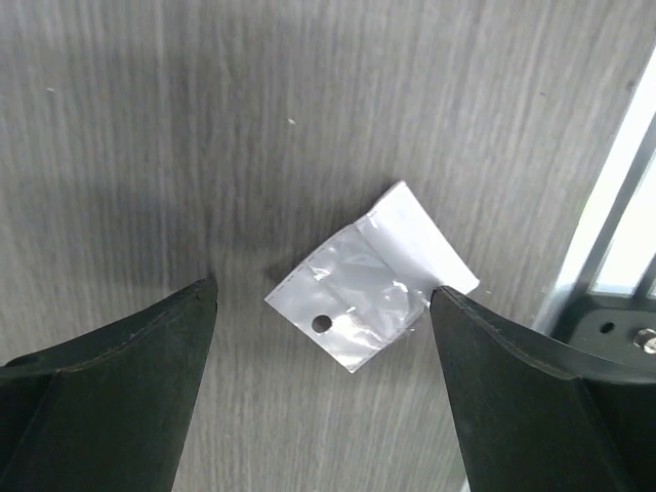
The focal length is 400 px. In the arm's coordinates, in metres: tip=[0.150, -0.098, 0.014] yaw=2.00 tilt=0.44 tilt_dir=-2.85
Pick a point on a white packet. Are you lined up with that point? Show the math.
White packet: pixel (359, 292)
Spot straight below the gripper: (321, 287)
Offset right in the picture ≈ 0.015 m
Offset up in the picture ≈ -0.004 m
Picture right, in the arm's axes = (cos(yaw), sin(yaw)) = (cos(2.00), sin(2.00)) = (-0.416, 0.909)
Picture up, in the arm's axes = (-sin(yaw), cos(yaw)) = (-0.909, -0.416)
Move = offset right · picture right + offset up · picture up = 0.015 · (-0.416, 0.909) + (-0.004) · (-0.909, -0.416) = (-0.003, 0.015) m
New position = tip + move = (0.150, -0.098) + (-0.003, 0.015) = (0.147, -0.083) m
Distance to move = √((-0.003)² + 0.015²) = 0.015 m
Lined up (within 0.02 m)? 0.015 < 0.02, so yes
